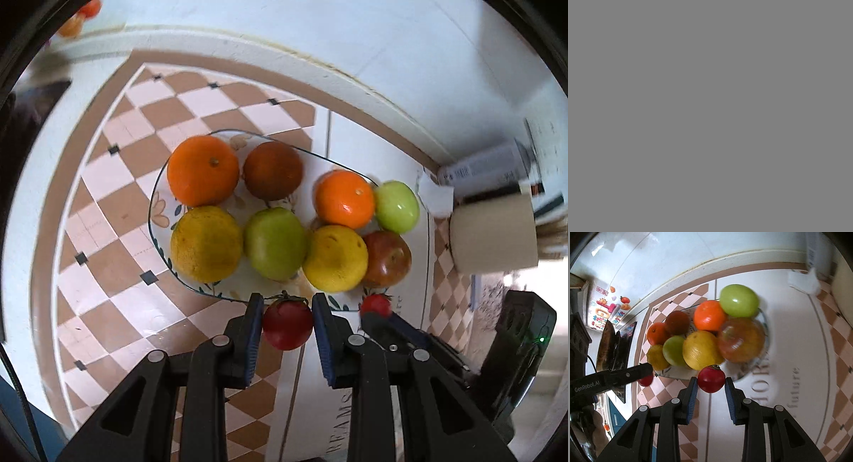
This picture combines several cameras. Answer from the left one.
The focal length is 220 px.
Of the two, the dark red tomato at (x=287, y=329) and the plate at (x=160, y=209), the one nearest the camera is the dark red tomato.
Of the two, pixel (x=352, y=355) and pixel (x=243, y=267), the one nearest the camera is pixel (x=352, y=355).
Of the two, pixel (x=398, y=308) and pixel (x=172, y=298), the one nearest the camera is pixel (x=172, y=298).
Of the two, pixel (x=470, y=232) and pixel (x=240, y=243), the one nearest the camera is pixel (x=240, y=243).
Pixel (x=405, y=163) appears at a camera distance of 33cm.
